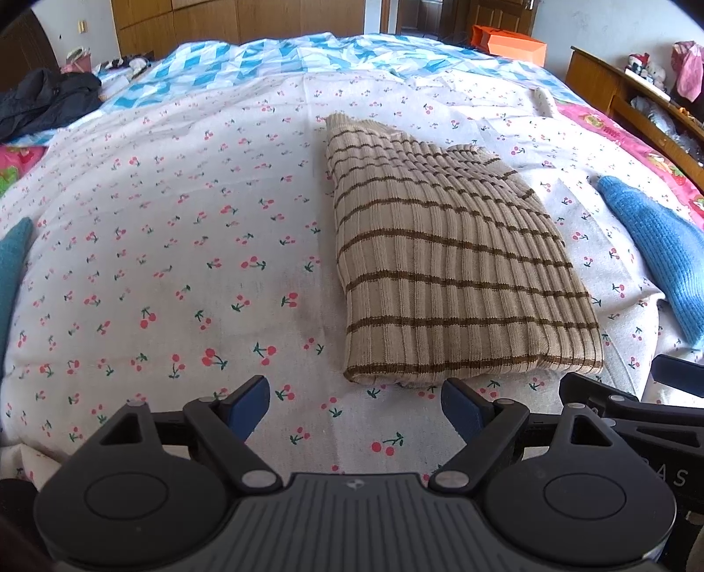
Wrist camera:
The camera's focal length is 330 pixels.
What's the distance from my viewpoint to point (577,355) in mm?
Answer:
176
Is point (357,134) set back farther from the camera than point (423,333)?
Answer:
yep
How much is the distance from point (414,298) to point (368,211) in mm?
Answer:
63
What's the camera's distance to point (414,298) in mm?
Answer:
188
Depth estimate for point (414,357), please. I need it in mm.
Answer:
179
